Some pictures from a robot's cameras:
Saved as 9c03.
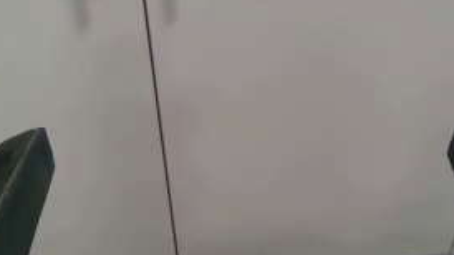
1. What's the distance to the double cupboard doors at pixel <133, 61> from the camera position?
~53.3 centimeters
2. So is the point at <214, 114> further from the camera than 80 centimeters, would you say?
no
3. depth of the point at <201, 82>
~56.0 centimeters
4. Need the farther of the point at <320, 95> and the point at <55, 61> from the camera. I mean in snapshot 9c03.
the point at <320, 95>
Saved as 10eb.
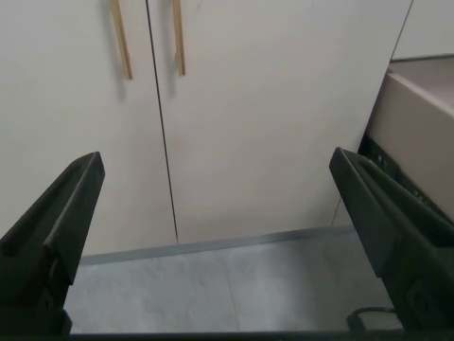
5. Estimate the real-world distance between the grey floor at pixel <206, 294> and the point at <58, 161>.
~48.8 centimeters
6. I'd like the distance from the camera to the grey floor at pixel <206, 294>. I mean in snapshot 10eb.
~79.0 centimeters
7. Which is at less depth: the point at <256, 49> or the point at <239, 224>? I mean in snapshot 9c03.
the point at <256, 49>
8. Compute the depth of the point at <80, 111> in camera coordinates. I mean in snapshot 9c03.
~55.6 centimeters
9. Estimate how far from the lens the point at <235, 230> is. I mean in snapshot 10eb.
~77.3 centimeters
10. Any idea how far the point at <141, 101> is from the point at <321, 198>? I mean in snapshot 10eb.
~48.0 centimeters
